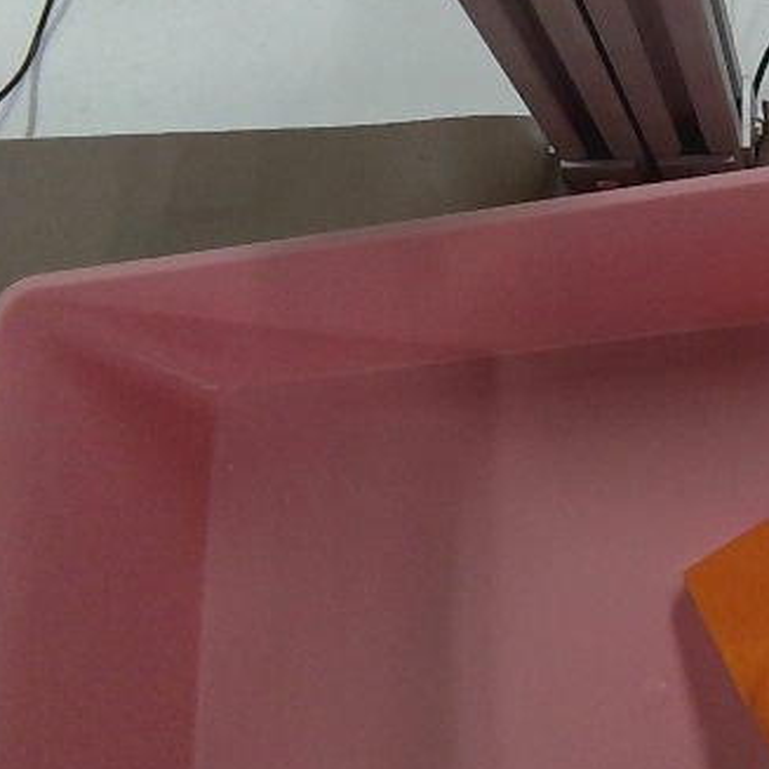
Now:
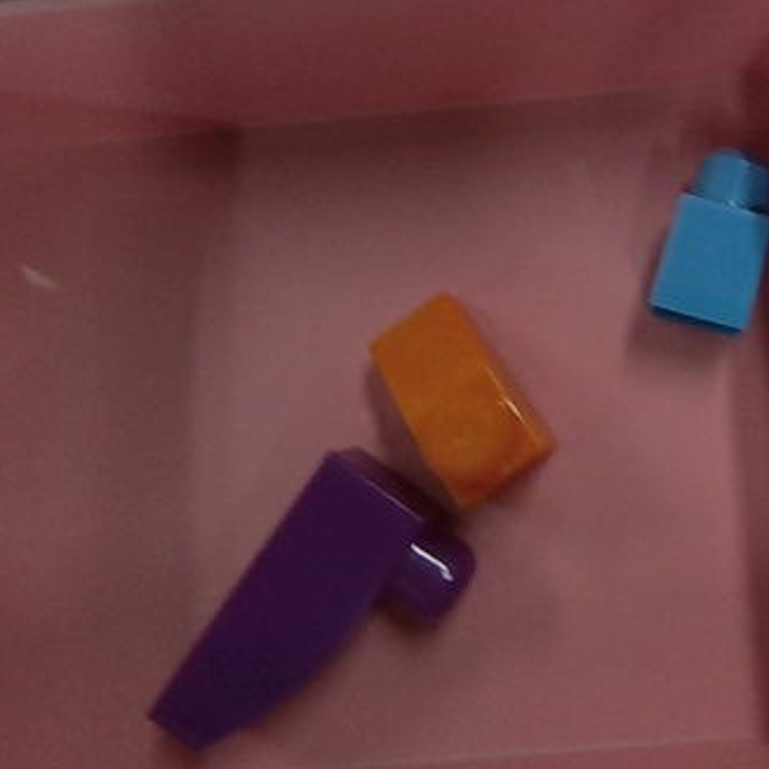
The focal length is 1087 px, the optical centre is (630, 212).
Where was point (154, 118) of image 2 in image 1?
[410, 347]
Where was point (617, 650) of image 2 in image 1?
out of view
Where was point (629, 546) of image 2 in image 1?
out of view
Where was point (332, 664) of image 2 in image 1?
out of view
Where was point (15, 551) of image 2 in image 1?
out of view
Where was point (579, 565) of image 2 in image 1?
out of view
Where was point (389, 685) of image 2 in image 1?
out of view
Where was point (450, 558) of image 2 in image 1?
out of view
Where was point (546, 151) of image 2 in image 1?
out of view
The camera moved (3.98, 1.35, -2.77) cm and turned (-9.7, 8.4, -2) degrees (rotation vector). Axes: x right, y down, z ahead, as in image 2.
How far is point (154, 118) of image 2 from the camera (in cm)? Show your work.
In image 1: (410, 347)
Lens distortion: small
With the camera's turn undone = (410, 347) rotated by (9.7, -8.4, 2) degrees = (238, 153)
Disparity in x = 238 - 154 = 84 px
Pixels from centre = 238 - 630 = -392 px
Depth = (focal length · move right - pixels from centre · move ahead) / disparity = (1087 · 3.98 - (-392) · (-2.77)) / 84 = (4326.26 - 1085.84) / 84 = 3240.42 / 84 = 38.6 cm
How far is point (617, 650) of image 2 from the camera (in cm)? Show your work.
In image 1: out of view, so can't triangulate
Depth by eye ≈ 35.2 cm
